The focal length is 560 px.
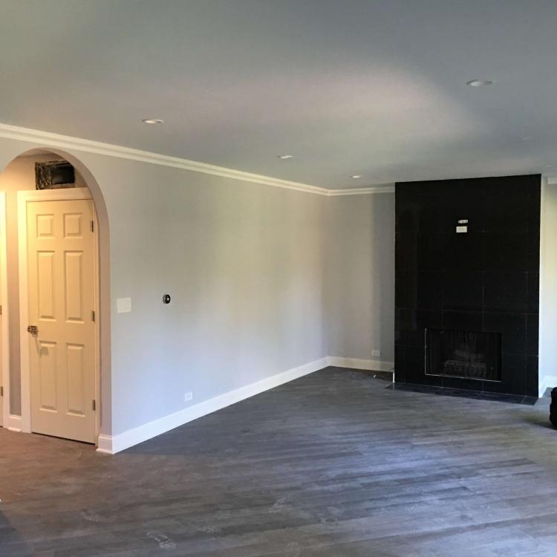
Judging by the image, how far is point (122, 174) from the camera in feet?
15.3

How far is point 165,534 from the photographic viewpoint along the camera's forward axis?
3285 mm

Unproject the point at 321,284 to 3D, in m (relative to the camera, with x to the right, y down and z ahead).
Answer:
(0.62, 0.08, 7.94)

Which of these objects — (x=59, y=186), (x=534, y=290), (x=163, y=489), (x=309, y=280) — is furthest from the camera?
(x=309, y=280)

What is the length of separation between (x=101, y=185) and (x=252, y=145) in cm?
125

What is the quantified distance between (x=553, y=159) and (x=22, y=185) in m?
4.95

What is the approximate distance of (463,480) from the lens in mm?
4066

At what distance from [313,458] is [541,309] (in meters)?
3.52

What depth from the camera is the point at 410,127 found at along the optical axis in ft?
12.8

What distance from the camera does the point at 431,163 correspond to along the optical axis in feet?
18.3

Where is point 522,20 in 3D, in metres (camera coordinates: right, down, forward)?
(0.90, -0.95, 2.07)

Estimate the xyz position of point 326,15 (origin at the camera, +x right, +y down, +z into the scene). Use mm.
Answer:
(173, -946, 2020)

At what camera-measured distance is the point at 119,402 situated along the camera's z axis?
15.3 feet

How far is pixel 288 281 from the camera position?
7.15 m

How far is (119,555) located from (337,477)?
167 cm

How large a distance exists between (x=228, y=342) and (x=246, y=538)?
294 cm

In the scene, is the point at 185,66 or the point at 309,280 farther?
the point at 309,280

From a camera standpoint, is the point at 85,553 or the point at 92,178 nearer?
the point at 85,553

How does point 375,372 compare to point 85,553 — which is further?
point 375,372

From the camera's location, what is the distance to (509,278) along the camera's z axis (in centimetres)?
640

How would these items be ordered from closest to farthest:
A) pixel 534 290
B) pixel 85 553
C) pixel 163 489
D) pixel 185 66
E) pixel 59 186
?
pixel 185 66, pixel 85 553, pixel 163 489, pixel 59 186, pixel 534 290

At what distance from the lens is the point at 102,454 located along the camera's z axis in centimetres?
459

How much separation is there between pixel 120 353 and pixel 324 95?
2778mm
